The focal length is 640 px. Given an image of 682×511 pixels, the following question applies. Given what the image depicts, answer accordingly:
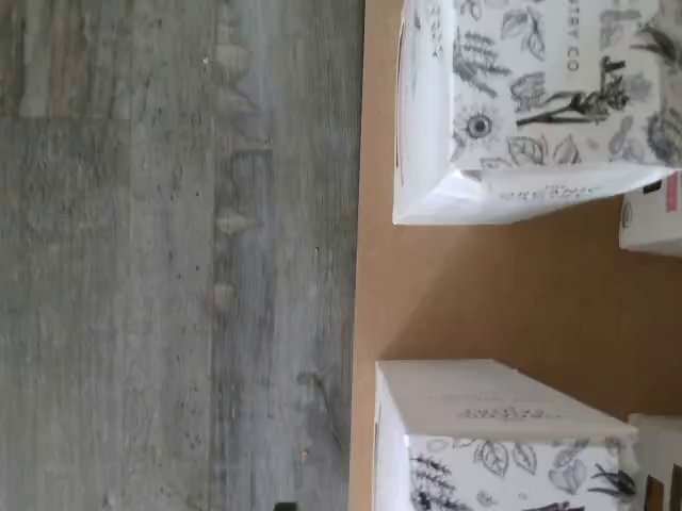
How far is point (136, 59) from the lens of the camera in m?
0.43

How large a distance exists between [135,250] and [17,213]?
79mm

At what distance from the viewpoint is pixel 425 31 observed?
222mm

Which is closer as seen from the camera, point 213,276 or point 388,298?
point 388,298

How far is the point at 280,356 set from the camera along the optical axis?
429 millimetres

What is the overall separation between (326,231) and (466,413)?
0.25m

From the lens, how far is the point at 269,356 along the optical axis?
0.43 metres

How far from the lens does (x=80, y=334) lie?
1.384 ft

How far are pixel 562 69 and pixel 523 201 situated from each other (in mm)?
49

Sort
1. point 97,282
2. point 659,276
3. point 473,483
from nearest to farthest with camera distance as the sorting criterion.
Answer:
point 473,483 < point 659,276 < point 97,282

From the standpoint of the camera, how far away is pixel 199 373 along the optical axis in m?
0.43

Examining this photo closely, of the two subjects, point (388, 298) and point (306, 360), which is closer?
point (388, 298)

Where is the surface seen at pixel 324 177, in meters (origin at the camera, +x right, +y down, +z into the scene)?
(-0.017, -0.061, 0.432)

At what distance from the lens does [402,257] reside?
35.9 cm

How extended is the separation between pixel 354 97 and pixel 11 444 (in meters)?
0.32

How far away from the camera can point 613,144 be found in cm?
17.3

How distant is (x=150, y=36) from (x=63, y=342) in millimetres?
209

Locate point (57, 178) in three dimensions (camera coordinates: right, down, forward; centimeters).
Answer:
(-19.2, -5.8, 42.3)

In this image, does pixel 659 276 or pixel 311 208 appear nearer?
pixel 659 276

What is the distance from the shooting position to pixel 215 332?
427mm

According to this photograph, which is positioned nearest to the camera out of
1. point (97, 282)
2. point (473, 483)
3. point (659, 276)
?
point (473, 483)

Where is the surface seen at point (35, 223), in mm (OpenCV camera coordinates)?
(-205, -29, 422)

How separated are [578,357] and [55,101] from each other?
0.36 m
